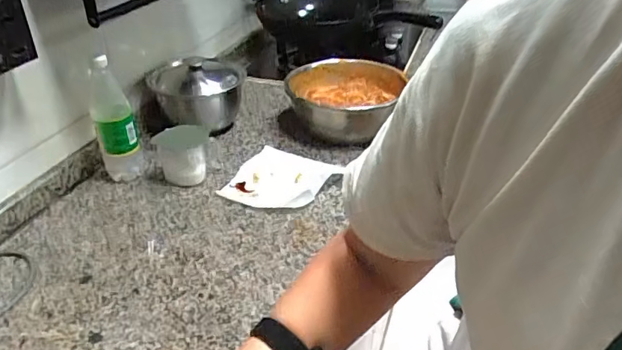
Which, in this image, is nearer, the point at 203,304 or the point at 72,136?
the point at 203,304

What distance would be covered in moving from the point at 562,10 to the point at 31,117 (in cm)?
86.7

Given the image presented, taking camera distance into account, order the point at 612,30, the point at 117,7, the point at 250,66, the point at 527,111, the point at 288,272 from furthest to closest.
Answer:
the point at 250,66
the point at 117,7
the point at 288,272
the point at 527,111
the point at 612,30

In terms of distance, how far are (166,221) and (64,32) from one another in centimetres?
38.2

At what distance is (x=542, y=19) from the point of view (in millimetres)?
213

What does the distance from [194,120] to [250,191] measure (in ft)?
0.901

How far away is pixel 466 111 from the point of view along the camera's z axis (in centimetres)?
23.8

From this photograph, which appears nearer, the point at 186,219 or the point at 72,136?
the point at 186,219

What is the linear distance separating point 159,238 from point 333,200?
0.310 meters

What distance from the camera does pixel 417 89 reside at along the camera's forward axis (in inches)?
10.71

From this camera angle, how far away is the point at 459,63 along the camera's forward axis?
0.242 meters

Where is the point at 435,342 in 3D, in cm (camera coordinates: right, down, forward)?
(12.7, 17.1, 49.4)

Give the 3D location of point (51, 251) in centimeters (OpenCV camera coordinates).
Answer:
(-41.6, 12.3, 77.5)

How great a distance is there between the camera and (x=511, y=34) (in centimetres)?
22.1

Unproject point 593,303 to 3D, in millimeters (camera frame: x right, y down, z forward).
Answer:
(119, 54, 203)

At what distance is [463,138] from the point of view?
0.242m

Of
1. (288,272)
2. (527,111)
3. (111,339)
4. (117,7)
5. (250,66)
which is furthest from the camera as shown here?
(250,66)

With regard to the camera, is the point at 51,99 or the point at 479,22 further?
the point at 51,99

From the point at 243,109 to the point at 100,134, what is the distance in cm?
41.6

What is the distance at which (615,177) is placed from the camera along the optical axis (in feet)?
0.643

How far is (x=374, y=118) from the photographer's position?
1.007 metres

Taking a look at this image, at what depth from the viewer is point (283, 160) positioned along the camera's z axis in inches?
39.16

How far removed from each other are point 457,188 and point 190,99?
2.726 ft
